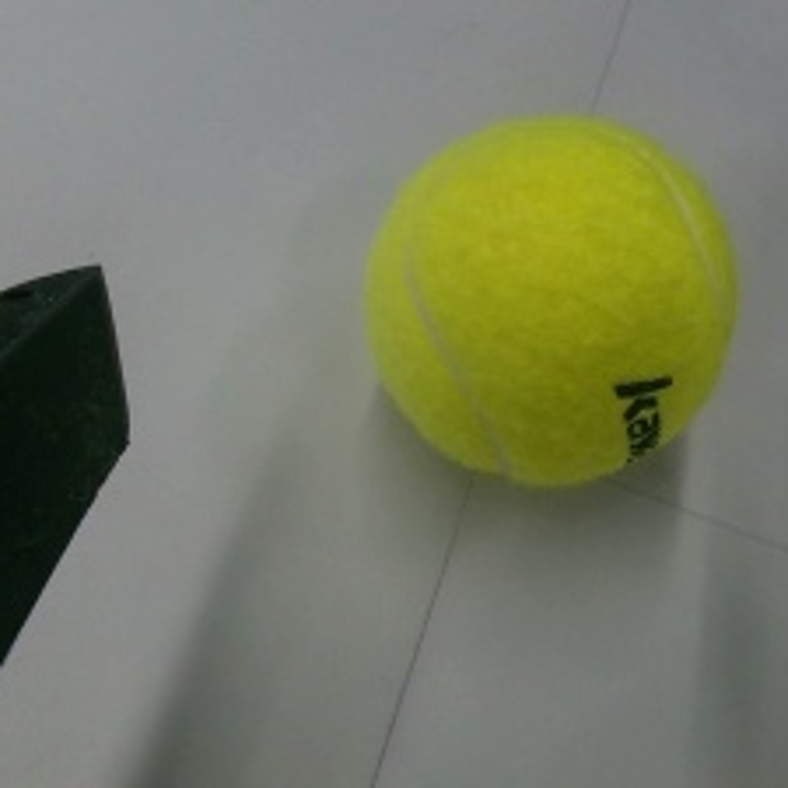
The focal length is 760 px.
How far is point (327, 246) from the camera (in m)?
0.186
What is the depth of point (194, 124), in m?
0.201
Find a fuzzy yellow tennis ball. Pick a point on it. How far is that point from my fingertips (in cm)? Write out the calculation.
Where the fingertips would meet: at (449, 334), depth ≈ 10.8 cm
Fuzzy yellow tennis ball: at (555, 271), depth ≈ 11.1 cm
Forward = object depth - fingertip depth = 11.1 - 10.8 = 0.3 cm
Right of the fingertips ≈ 1.6 cm
Down from the fingertips ≈ -0.9 cm
Straight-line distance = sqrt(forward^2 + right^2 + down^2) = sqrt(0.3^2 + 1.6^2 + (-0.9)^2) = 1.9 cm
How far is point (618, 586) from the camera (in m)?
0.151
